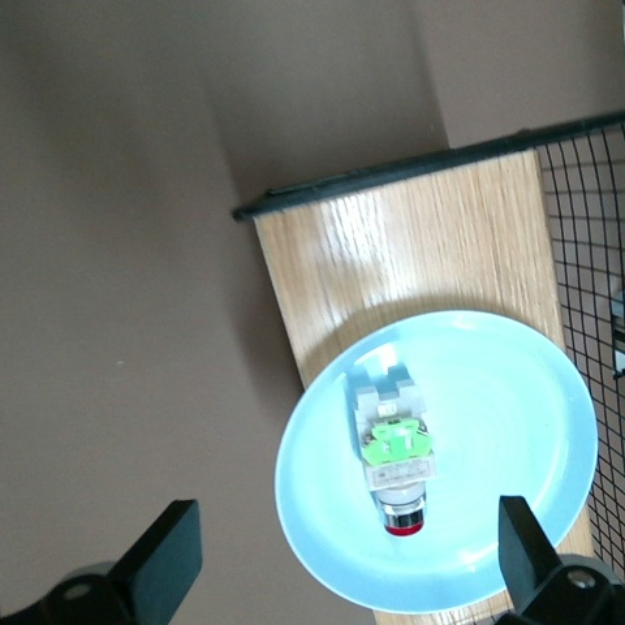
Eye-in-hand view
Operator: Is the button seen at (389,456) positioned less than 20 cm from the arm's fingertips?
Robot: Yes
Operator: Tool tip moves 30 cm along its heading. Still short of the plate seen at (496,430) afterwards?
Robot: No
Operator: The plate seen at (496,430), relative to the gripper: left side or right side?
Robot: Right
